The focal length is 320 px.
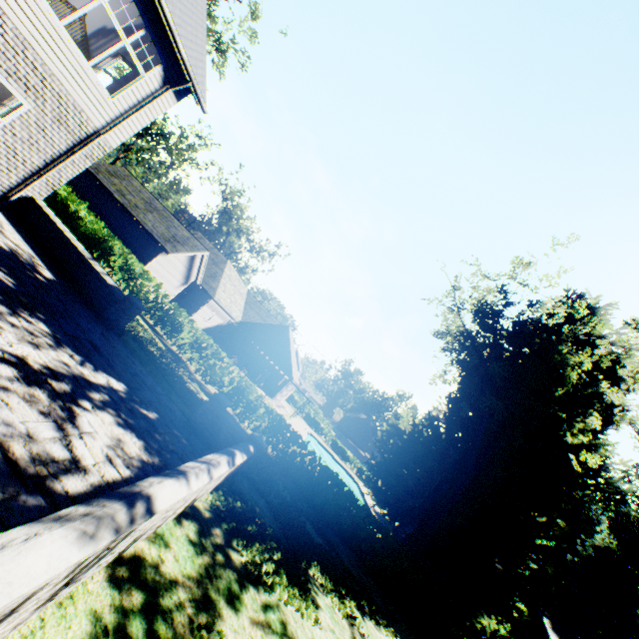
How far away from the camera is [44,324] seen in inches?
230

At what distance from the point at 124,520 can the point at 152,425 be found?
4.00 m

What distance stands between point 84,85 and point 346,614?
47.7ft

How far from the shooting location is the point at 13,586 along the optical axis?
1644 mm

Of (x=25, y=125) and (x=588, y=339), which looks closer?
(x=25, y=125)

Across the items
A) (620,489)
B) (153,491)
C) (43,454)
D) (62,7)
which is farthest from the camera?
(620,489)

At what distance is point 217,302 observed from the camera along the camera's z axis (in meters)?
32.8

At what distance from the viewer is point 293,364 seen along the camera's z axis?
135 feet

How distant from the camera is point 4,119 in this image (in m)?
7.96

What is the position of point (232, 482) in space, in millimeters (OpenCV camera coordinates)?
(-1961, 3664, 7172)

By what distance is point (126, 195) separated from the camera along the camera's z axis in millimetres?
24453

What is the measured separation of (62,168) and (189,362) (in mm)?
10994

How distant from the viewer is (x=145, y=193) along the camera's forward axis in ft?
86.4

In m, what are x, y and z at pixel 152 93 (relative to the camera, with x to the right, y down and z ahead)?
(-5.24, -7.09, 10.02)

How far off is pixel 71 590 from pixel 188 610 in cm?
143

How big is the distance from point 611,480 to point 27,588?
29017mm

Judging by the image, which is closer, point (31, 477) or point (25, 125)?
point (31, 477)

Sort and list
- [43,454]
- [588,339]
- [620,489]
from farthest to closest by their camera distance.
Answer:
[620,489]
[588,339]
[43,454]

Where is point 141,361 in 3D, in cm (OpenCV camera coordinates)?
(-485, 115, 870)

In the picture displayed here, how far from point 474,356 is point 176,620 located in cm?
1739

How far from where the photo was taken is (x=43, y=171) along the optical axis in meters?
9.34

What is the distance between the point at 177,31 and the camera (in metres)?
9.11

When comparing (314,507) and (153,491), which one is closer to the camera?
(153,491)
